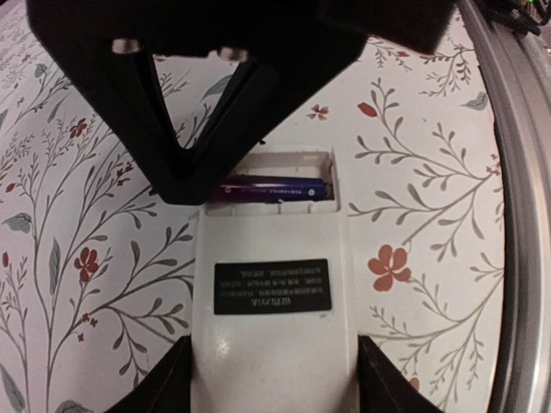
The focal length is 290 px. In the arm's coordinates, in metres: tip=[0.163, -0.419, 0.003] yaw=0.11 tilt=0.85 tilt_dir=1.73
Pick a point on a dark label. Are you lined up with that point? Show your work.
Dark label: pixel (284, 286)
Where the gripper would land if it went straight down: (274, 351)
Offset right in the image ≈ 0.004 m
Offset up in the image ≈ 0.022 m
Image right, in the arm's axes = (cos(yaw), sin(yaw)) = (cos(0.11), sin(0.11)) = (0.994, 0.110)
Image up, in the arm's axes = (-sin(yaw), cos(yaw)) = (-0.110, 0.994)
Move = offset right × image right + offset up × image up = 0.004 × (0.994, 0.110) + 0.022 × (-0.110, 0.994) = (0.002, 0.022) m
New position = tip + move = (0.163, -0.419) + (0.002, 0.022) = (0.165, -0.397) m
Distance to move = √(0.002² + 0.022²) = 0.022 m
Lined up (within 0.02 m)? 0.022 ≥ 0.02, so no
